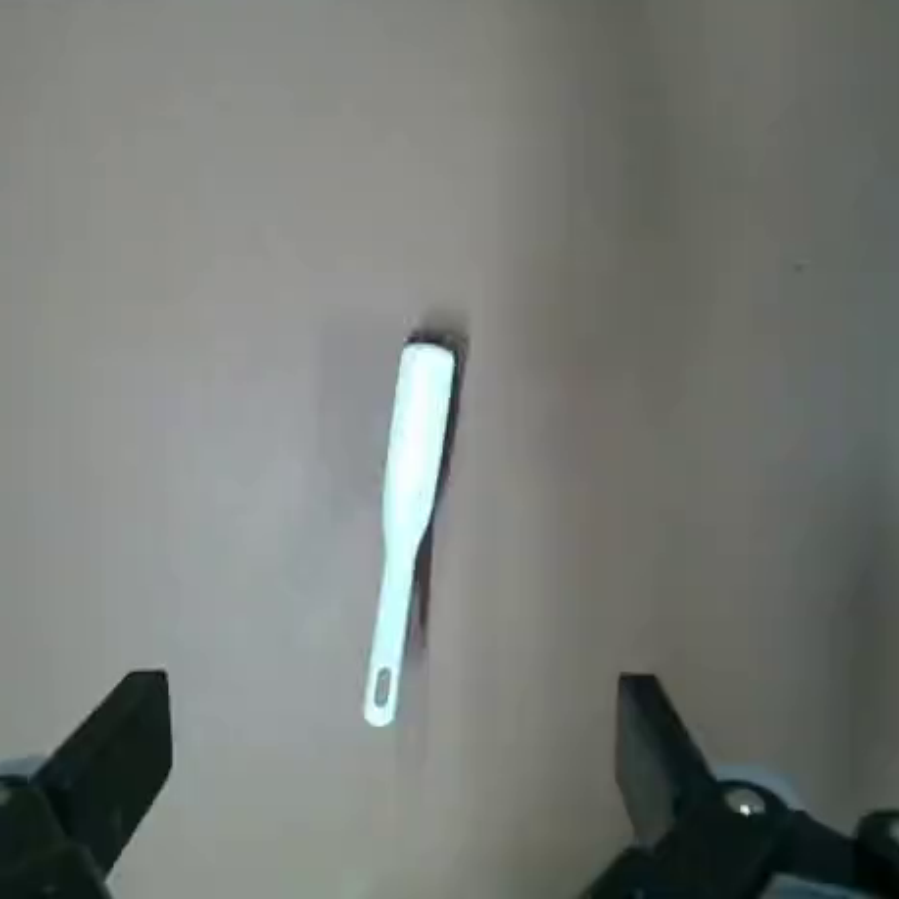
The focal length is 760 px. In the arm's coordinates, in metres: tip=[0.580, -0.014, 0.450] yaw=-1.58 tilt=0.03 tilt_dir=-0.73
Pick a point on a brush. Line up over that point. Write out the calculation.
Brush: at (406, 516)
Going straight down, the gripper lands at: (427, 449)
Offset right in the image ≈ -0.016 m
Offset up in the image ≈ -0.050 m
Image right, in the arm's axes = (cos(yaw), sin(yaw)) = (cos(-1.58), sin(-1.58)) = (-0.009, -1.000)
Image up, in the arm's axes = (-sin(yaw), cos(yaw)) = (1.000, -0.009)
Move = offset right × image right + offset up × image up = -0.016 × (-0.009, -1.000) + (-0.050) × (1.000, -0.009) = (-0.050, 0.016) m
Target = tip + move = (0.580, -0.014) + (-0.050, 0.016) = (0.530, 0.002) m
Distance to move = √((-0.050)² + 0.016²) = 0.052 m
Already lined up (within 0.02 m)? 0.052 ≥ 0.02, so no
